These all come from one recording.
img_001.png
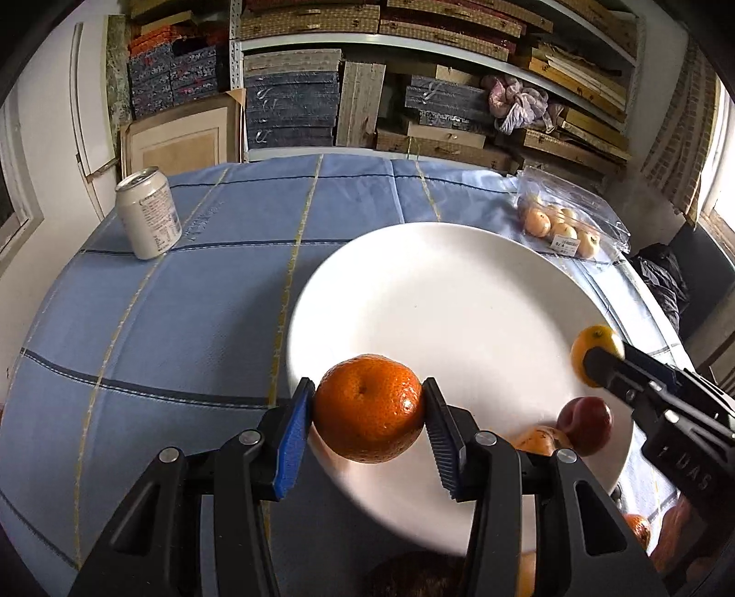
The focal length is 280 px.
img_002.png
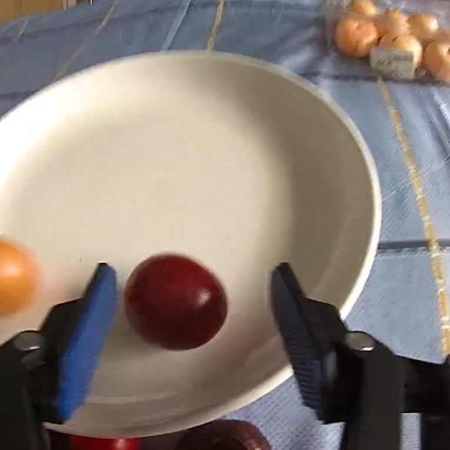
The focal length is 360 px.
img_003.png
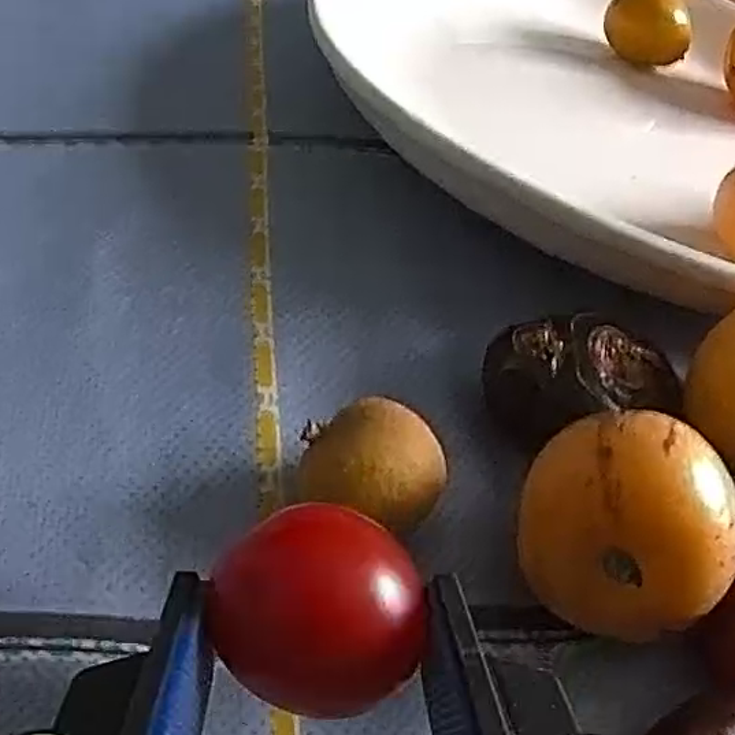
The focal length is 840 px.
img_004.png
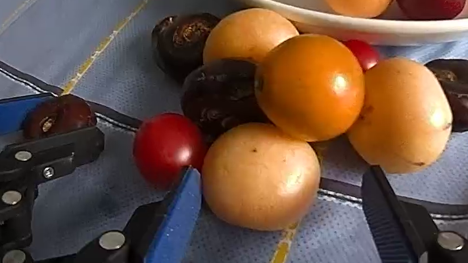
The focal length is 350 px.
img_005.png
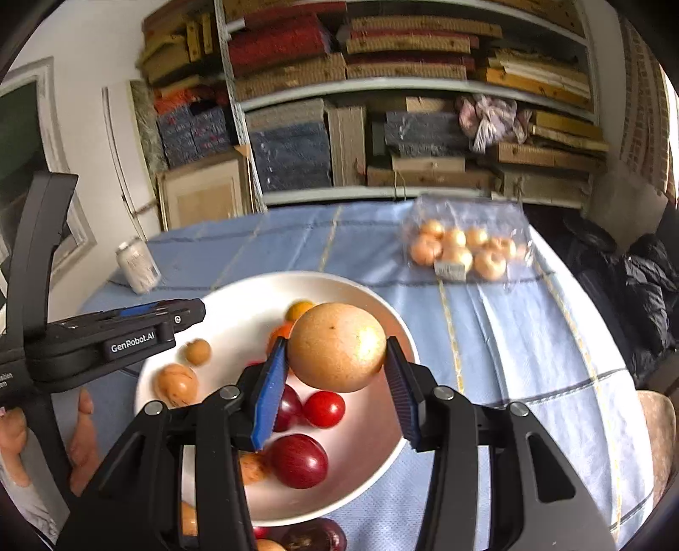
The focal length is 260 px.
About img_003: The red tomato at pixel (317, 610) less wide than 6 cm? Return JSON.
{"estimate": true}

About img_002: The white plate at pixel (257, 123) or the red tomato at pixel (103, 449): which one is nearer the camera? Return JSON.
{"estimate": "red tomato"}

